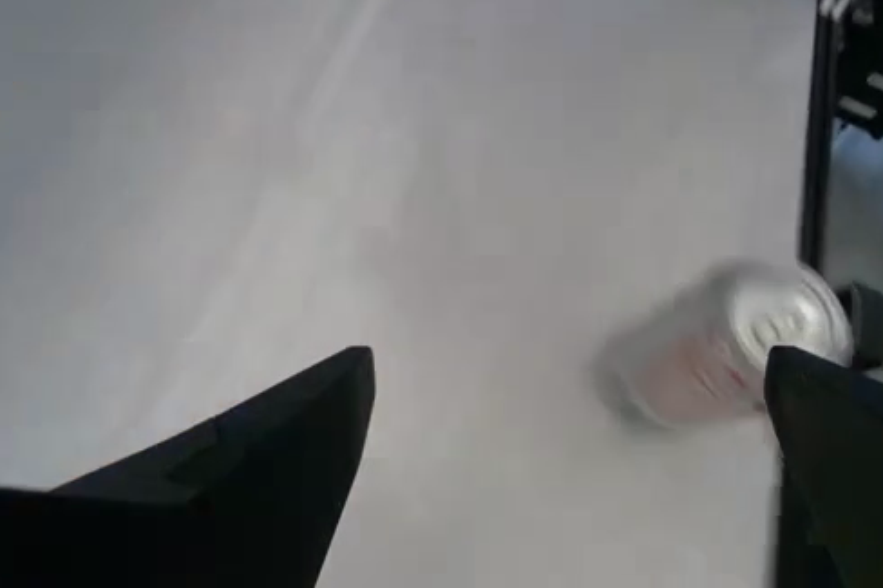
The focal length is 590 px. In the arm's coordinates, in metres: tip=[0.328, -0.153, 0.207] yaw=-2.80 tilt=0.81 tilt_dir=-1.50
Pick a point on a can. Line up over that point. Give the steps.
Can: at (768, 306)
Where the gripper would land: (419, 472)
Error right in the picture ≈ 0.120 m
Error up in the picture ≈ 0.054 m
Picture right, in the arm's axes = (cos(yaw), sin(yaw)) = (cos(-2.80), sin(-2.80)) = (-0.942, -0.335)
Picture up, in the arm's axes = (-sin(yaw), cos(yaw)) = (0.335, -0.942)
Move = error right · picture right + error up · picture up = 0.120 · (-0.942, -0.335) + 0.054 · (0.335, -0.942) = (-0.095, -0.091) m
Goal = tip + move = (0.328, -0.153) + (-0.095, -0.091) = (0.233, -0.244) m
Distance to move = √((-0.095)² + (-0.091)²) = 0.132 m
Lined up before moving (within 0.02 m)? 0.132 ≥ 0.02, so no
